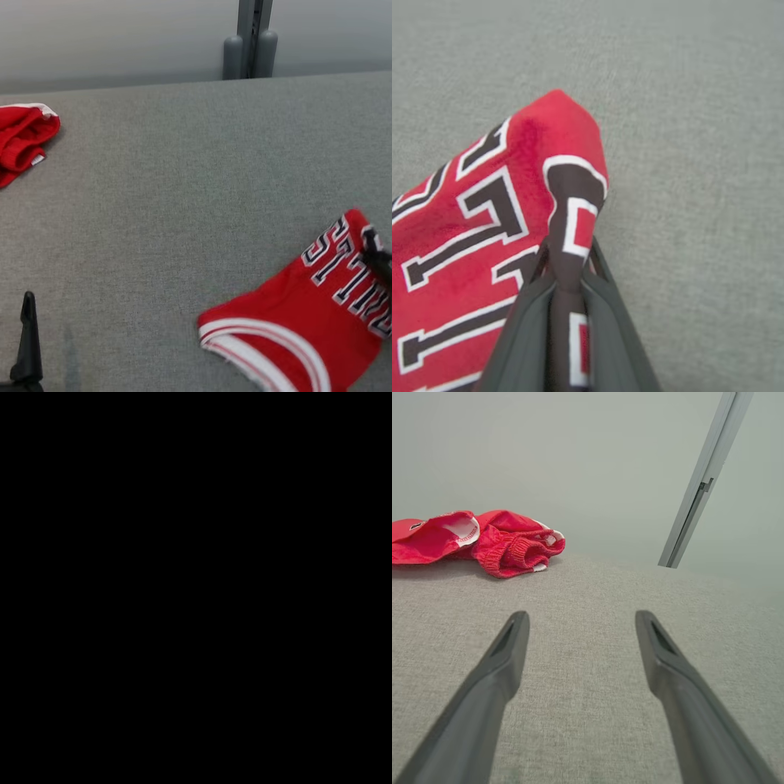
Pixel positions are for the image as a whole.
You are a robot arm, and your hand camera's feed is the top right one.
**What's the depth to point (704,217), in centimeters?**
About 14.5cm.

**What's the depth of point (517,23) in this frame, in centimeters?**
About 25.4cm.

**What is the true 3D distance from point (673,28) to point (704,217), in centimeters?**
About 18.0cm.

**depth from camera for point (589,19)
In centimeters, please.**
About 25.3cm.

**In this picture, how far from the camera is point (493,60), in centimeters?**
About 22.0cm.

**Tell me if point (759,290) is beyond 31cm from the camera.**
No.

